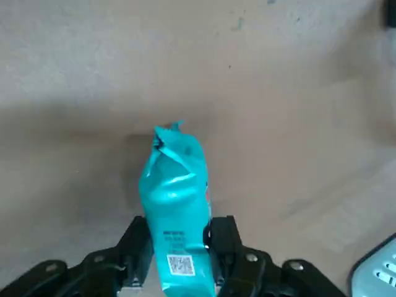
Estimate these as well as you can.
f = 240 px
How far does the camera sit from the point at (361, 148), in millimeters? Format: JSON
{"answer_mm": 273}

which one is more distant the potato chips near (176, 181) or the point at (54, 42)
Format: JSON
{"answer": "point at (54, 42)"}

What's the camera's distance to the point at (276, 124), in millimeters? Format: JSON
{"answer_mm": 216}

